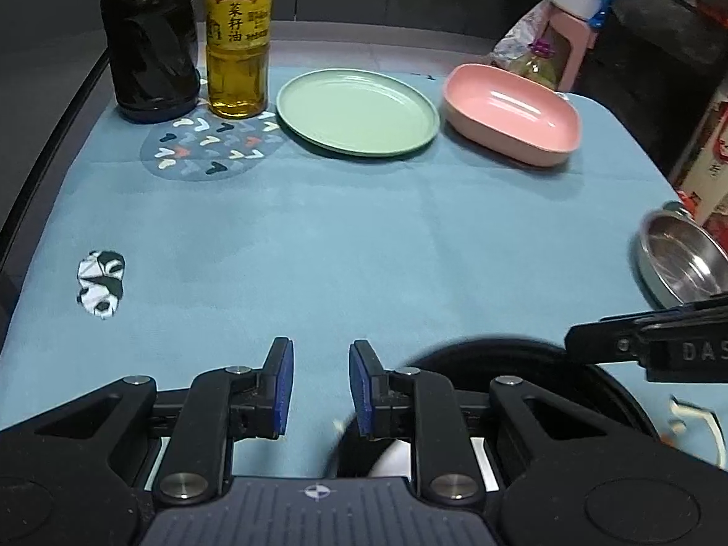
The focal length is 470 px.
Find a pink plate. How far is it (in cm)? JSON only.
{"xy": [497, 109], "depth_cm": 46.5}
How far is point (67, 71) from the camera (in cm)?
57.3
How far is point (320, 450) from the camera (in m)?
0.221
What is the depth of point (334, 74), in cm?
46.7
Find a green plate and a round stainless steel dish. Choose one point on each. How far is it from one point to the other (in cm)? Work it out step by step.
Green plate: pixel (353, 112), depth ≈ 43.0 cm
Round stainless steel dish: pixel (682, 265), depth ≈ 33.4 cm
Offset across the image ≈ 34.0 cm
Depth offset = 43.0 − 33.4 = 9.6 cm
Distance = √(offset across the image² + depth offset²) = √(34.0² + 9.6²) = 35.3 cm
